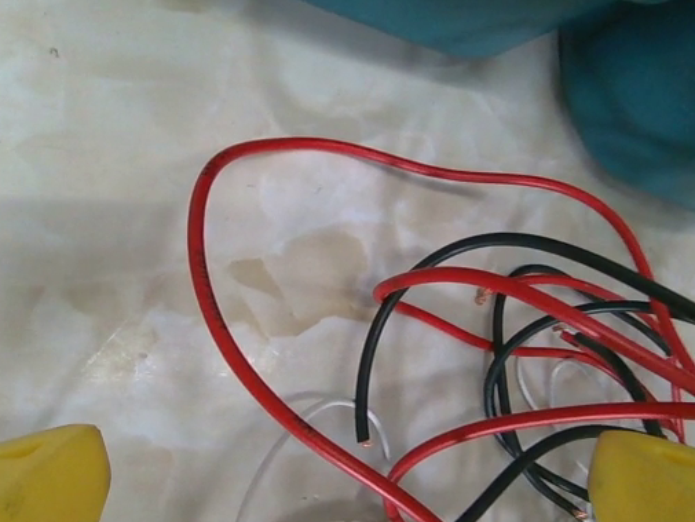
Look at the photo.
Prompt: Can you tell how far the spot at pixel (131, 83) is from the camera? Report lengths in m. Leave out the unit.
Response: 0.125

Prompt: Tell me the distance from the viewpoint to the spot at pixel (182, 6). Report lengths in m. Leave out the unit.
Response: 0.134

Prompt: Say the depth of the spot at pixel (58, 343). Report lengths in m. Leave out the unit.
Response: 0.110

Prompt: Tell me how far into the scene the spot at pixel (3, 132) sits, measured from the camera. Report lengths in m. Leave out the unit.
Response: 0.110

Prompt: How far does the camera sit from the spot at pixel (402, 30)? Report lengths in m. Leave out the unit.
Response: 0.154

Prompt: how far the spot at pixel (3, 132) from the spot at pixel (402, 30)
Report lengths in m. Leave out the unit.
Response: 0.105

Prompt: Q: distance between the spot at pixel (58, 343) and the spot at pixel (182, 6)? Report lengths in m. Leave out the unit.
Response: 0.086

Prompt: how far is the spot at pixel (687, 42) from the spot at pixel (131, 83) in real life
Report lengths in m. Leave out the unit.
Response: 0.155

